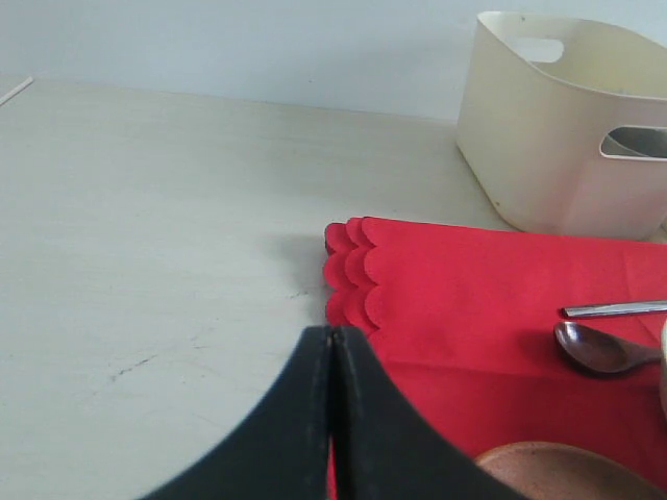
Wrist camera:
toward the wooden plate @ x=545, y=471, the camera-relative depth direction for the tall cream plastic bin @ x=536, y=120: closer
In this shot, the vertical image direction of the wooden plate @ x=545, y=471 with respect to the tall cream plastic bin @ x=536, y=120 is down.
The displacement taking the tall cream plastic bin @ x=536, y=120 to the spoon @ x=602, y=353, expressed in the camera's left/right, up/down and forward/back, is 1 centimeter to the right, 17 centimeters down and 8 centimeters back.
